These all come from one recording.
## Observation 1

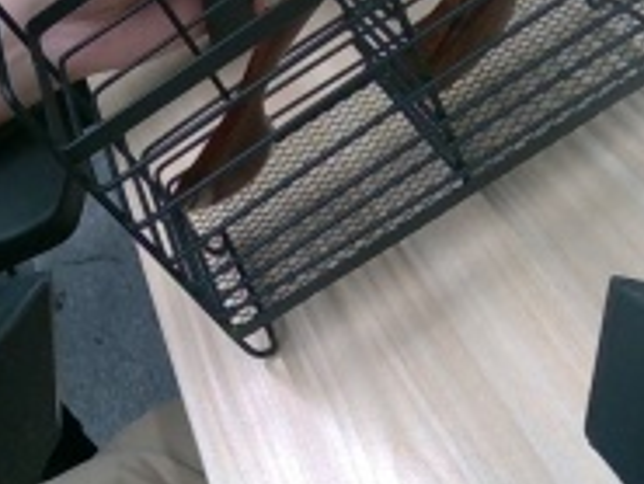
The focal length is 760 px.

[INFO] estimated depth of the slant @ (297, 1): 18.9 cm
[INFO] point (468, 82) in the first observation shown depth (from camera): 33.2 cm
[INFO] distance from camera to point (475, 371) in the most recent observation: 25.7 cm
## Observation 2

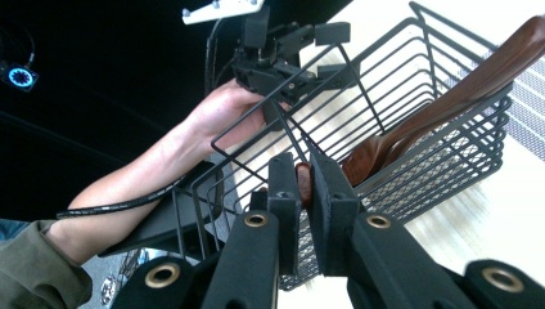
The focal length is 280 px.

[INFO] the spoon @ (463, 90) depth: 13.3 cm
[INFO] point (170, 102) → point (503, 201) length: 114.5 cm
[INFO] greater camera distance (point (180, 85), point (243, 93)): point (180, 85)
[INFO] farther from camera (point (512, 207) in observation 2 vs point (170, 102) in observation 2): point (170, 102) in observation 2
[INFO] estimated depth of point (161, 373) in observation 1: 107.8 cm
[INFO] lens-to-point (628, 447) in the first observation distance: 9.5 cm
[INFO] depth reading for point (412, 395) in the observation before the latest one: 26.1 cm
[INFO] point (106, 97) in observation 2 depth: 106.5 cm
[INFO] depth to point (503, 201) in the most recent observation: 21.5 cm
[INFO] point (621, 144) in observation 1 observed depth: 28.5 cm
